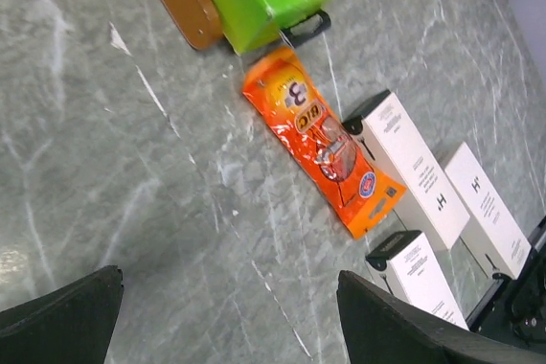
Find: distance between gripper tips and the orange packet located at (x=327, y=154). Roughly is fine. It's 22 cm.
